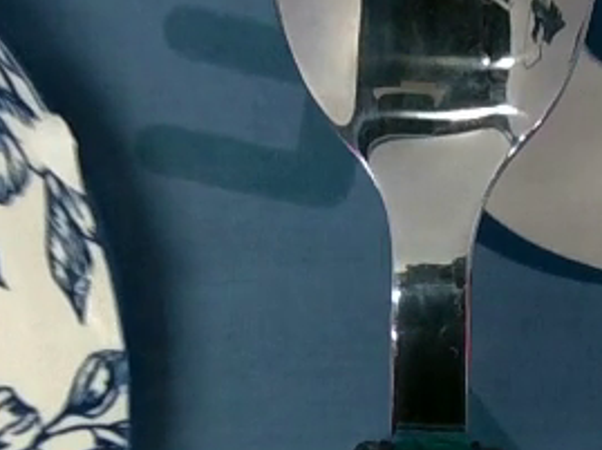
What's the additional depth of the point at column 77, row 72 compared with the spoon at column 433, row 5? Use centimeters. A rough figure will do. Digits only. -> 6
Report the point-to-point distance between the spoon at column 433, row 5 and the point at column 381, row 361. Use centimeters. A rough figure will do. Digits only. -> 9
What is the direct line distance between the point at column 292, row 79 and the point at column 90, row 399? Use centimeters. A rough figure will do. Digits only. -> 7
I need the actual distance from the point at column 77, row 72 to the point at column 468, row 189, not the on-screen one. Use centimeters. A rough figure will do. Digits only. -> 9
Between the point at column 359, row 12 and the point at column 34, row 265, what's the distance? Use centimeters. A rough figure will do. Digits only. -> 9
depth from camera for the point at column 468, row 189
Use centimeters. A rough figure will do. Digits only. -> 13
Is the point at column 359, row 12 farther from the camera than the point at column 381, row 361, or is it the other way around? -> point at column 381, row 361
